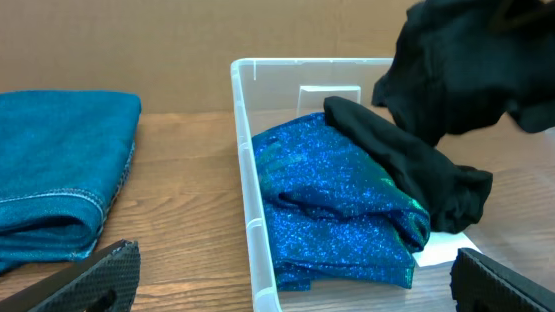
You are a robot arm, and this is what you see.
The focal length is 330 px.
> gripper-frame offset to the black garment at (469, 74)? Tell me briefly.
You'd move 15.3cm right, 0.4cm up and 20.9cm forward.
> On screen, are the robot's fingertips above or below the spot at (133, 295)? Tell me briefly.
The robot's fingertips appear above the spot at (133, 295) in the picture.
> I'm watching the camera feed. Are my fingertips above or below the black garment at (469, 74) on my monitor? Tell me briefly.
In the picture, the fingertips are below the black garment at (469, 74).
